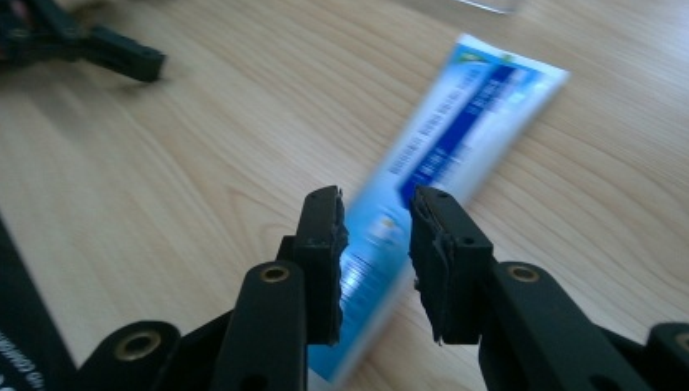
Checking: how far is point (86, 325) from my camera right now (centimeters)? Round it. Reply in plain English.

It's about 17 cm away.

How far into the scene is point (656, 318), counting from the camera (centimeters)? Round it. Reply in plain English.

Its depth is about 14 cm.

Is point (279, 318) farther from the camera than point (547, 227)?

No

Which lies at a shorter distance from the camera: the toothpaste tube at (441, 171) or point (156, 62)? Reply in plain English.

The toothpaste tube at (441, 171), it seems.

